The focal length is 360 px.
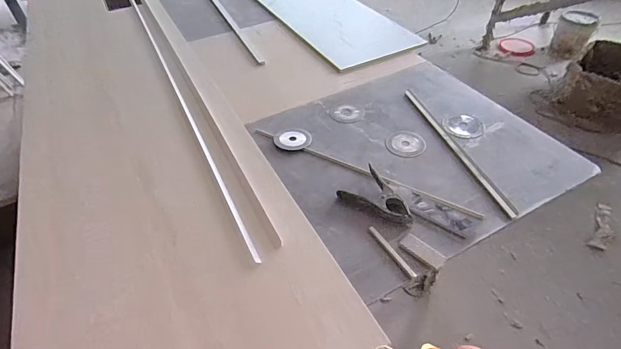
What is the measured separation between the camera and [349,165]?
0.870m

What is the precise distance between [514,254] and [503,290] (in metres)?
0.186

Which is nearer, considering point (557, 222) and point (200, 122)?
point (200, 122)

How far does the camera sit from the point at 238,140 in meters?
0.597

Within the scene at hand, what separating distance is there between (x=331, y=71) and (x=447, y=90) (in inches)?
13.94

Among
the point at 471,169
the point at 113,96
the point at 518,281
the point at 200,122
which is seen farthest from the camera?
the point at 518,281

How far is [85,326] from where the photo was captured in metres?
0.394

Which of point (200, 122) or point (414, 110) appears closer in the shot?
point (200, 122)

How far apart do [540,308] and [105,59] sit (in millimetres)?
1611

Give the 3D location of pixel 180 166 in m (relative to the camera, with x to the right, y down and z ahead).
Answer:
(-0.203, -0.013, 0.568)

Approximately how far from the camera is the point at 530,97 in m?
2.204

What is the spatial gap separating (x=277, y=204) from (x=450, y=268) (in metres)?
1.149

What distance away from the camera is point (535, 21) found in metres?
2.402

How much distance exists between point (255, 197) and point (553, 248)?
1.507m

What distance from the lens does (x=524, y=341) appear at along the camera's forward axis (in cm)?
129.4

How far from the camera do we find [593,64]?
6.909ft

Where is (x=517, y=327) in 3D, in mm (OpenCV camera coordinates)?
(753, 555, 1323)

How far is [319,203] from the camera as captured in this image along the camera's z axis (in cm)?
80.5

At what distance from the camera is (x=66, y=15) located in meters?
0.984

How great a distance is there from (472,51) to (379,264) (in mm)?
2309

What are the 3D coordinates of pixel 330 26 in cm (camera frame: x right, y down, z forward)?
(7.2, -54.4, 133.5)

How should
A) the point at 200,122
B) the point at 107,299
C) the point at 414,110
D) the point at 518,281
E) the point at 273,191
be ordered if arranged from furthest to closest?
the point at 518,281 → the point at 414,110 → the point at 200,122 → the point at 273,191 → the point at 107,299

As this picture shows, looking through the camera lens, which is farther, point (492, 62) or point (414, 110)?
point (492, 62)
